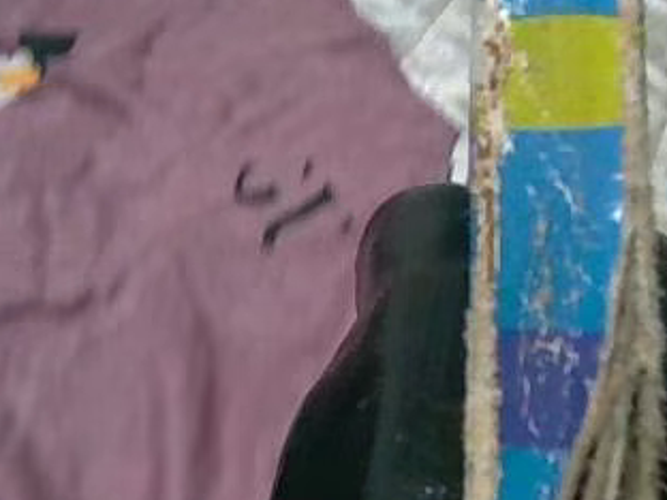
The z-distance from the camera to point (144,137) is 0.512 m.
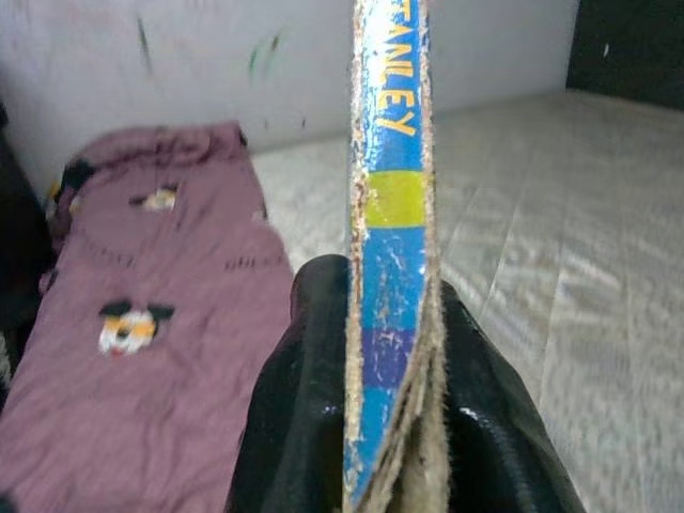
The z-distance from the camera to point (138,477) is 0.443 m.
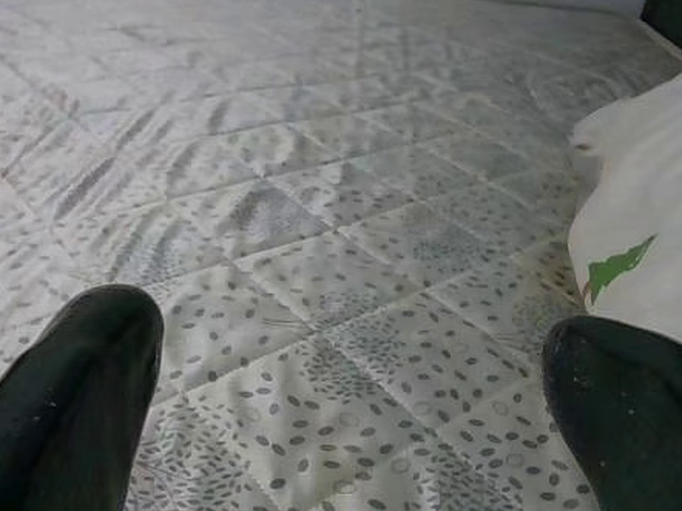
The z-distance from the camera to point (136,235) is 0.462 m.
